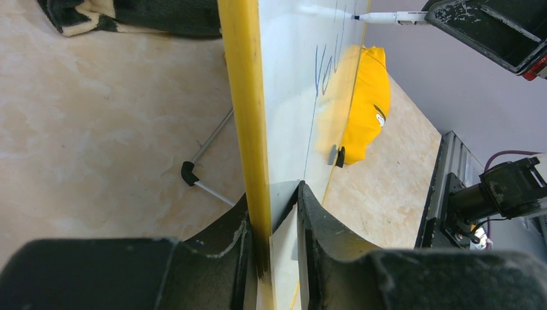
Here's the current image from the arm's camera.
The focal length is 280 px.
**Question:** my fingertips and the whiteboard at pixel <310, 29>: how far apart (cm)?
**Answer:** 8.2 centimetres

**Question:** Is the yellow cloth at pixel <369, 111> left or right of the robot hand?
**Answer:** Right

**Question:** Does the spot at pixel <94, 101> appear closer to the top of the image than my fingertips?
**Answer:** Yes

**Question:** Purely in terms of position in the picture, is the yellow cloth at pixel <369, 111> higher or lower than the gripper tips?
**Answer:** Higher

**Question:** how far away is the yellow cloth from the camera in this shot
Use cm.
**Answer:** 47.3 centimetres

